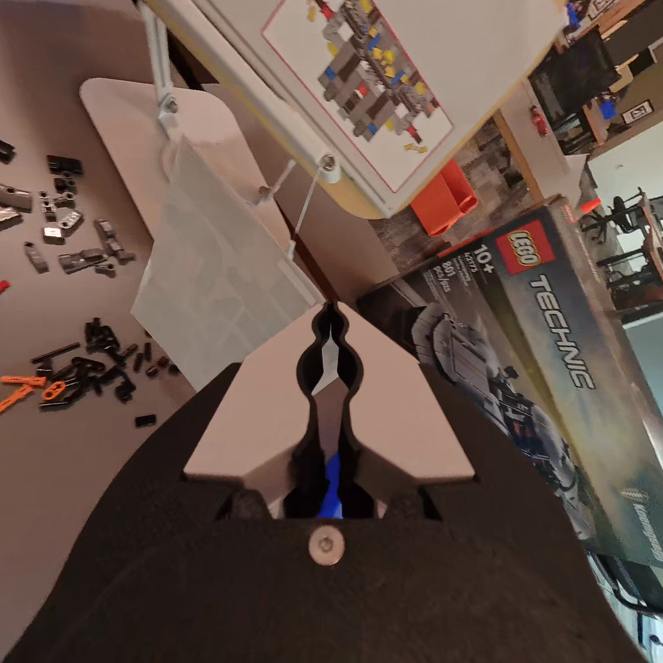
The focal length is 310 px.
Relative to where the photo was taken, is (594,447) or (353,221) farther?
(353,221)

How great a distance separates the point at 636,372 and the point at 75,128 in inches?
23.49

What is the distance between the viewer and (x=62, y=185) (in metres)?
0.278

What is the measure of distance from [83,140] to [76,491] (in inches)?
12.74

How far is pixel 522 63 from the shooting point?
246 millimetres

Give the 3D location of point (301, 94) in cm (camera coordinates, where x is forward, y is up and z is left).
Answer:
(22.8, 17.4, 2.2)

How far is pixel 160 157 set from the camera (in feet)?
1.120

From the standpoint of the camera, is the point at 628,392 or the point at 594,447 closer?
the point at 628,392

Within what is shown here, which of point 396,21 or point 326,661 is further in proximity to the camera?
point 396,21

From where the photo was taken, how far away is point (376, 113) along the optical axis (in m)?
0.241

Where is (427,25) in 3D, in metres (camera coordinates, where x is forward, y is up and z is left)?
(0.225, 0.222, -0.070)

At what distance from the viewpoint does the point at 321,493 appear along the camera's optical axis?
0.327m

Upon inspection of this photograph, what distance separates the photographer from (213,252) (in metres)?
0.167

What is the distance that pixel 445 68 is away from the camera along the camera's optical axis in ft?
0.781

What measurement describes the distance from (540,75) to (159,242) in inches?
152.03

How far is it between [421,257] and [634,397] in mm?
1825

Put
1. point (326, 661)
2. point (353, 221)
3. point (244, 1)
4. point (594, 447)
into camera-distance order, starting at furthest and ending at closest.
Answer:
point (353, 221) → point (594, 447) → point (244, 1) → point (326, 661)

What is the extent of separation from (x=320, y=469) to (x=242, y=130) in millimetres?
453

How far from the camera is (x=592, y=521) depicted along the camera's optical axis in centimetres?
33.8

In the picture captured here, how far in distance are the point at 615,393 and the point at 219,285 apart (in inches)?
13.81

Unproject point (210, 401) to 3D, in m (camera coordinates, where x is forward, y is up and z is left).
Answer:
(0.080, -0.019, 0.032)

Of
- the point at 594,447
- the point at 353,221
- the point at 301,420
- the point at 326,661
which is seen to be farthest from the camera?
the point at 353,221

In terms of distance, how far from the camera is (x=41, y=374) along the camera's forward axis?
24.0 cm
